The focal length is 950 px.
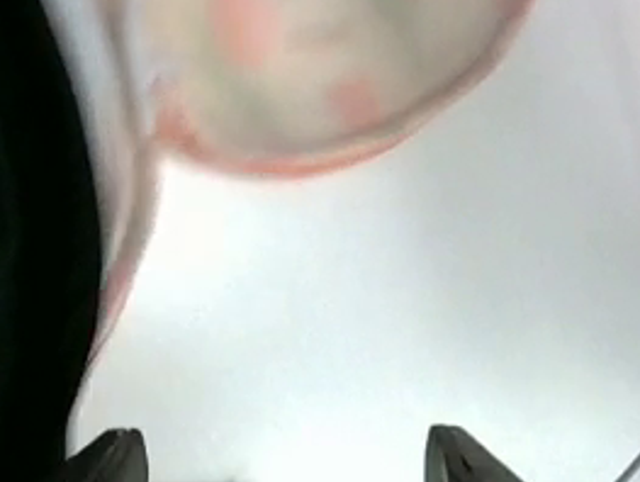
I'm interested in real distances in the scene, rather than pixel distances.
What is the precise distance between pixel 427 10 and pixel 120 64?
0.112m

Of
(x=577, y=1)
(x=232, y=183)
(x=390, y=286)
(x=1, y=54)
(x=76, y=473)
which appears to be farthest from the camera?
(x=577, y=1)

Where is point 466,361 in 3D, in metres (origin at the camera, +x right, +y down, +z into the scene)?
(0.054, 0.045, 0.351)

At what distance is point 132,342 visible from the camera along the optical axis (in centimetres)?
26.2

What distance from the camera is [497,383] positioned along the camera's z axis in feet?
1.196

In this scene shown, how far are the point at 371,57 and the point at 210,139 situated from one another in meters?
0.063

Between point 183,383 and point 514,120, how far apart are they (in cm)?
15.5

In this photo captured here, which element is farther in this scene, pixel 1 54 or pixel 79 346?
pixel 79 346

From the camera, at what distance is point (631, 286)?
0.410 meters

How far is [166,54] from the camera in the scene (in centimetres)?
25.5

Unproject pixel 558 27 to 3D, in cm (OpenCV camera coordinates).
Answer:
(8.5, -7.6, 35.3)

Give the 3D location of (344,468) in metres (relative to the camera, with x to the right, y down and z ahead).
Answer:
(0.008, 0.078, 0.322)

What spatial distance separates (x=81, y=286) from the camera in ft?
0.758

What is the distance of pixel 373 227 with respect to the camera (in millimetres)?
312

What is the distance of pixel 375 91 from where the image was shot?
0.303 meters

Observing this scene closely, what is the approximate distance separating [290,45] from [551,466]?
0.217 m

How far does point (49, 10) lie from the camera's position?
0.714 feet

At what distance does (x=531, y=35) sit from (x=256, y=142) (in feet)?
0.401

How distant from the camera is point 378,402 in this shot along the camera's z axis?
32.6cm

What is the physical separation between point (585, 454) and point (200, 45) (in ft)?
0.835

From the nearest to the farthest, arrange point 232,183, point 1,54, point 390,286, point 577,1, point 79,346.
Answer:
point 1,54, point 79,346, point 232,183, point 390,286, point 577,1

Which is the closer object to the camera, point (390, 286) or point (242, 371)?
point (242, 371)

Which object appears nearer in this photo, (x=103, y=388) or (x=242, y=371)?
(x=103, y=388)
